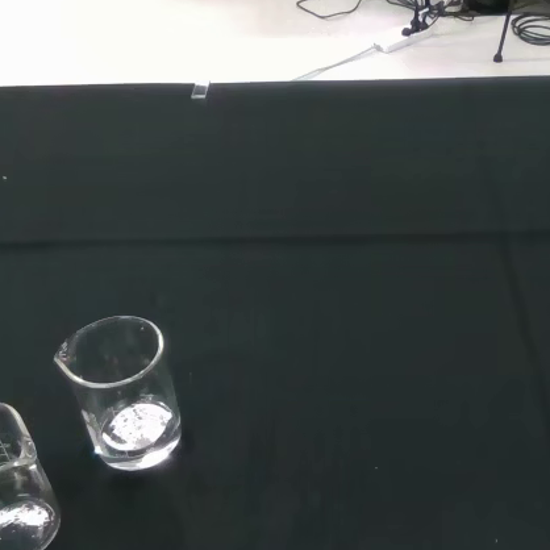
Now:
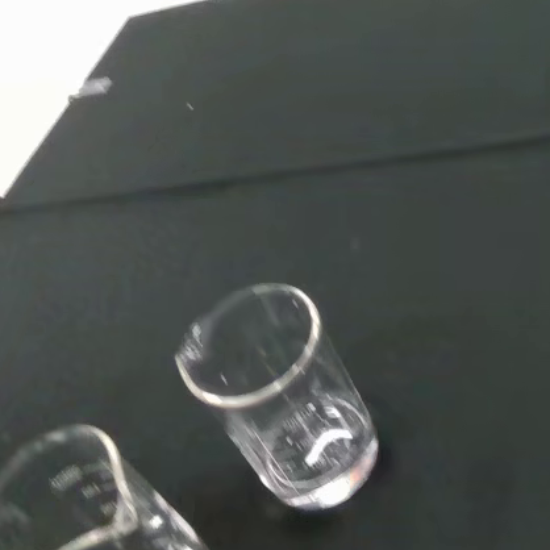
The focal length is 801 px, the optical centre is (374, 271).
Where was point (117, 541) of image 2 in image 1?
[17, 471]
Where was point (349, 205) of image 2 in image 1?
[154, 267]
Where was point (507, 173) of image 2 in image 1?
[272, 254]
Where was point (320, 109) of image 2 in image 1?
[126, 192]
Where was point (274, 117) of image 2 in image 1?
[85, 193]
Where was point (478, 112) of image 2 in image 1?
[252, 209]
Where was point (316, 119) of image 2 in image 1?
[123, 198]
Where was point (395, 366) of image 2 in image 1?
[193, 379]
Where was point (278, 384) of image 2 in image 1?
[136, 374]
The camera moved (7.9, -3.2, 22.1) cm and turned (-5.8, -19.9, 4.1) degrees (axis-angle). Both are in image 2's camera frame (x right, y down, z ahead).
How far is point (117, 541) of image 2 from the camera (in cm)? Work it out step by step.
Same point in image 1: (17, 471)
Lens distortion: small
Corrected for the turn = (17, 471) rotated by (5.8, 19.9, -4.1) degrees = (331, 386)
Parallax in x = 331 − 117 = 214 px
Pixels from centre = 331 − 374 = -43 px
Depth = (focal length × move right − pixels from centre × move ahead) / parallax = (801 × 7.9 − (-43) × 22.1) / 214 = (6327.9 − (-950.3)) / 214 = 7278.2 / 214 = 34.0 cm
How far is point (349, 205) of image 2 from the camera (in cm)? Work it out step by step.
Same point in image 1: (154, 267)
Lens distortion: small
Corrected for the turn = (154, 267) rotated by (5.8, 19.9, -4.1) degrees = (435, 192)
Parallax in x = 435 − 349 = 86 px
Pixels from centre = 435 − 374 = 61 px
Depth = (focal length × move right − pixels from centre × move ahead) / parallax = (801 × 7.9 − 61 × 22.1) / 86 = (6327.9 − 1348.1) / 86 = 4979.8 / 86 = 57.9 cm
